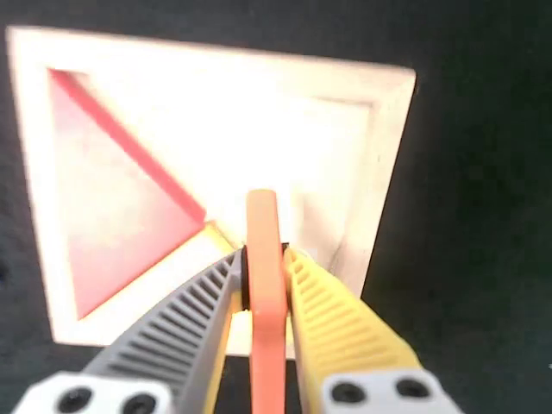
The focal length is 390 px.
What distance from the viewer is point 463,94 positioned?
0.14 metres

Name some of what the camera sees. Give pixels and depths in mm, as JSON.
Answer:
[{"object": "red triangle", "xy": [111, 234], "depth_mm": 151}]

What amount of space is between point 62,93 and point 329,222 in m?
0.11

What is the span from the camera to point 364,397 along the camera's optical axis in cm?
7.3

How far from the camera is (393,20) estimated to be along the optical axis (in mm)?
129

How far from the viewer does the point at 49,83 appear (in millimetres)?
130

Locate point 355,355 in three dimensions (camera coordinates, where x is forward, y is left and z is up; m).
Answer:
(0.086, -0.018, -0.033)

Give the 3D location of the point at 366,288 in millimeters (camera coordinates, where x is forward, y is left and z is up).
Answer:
(172, -40, -36)

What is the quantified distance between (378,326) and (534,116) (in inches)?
4.22

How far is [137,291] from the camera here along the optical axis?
0.531 feet

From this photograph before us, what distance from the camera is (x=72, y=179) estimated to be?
14.2 centimetres

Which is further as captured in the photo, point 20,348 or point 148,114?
point 20,348

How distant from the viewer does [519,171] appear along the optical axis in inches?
6.01

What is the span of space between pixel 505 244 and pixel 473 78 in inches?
2.80

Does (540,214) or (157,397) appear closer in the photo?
(157,397)

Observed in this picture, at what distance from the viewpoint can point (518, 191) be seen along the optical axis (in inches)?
6.12

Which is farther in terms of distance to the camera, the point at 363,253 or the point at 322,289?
the point at 363,253

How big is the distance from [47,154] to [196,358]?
0.10 m
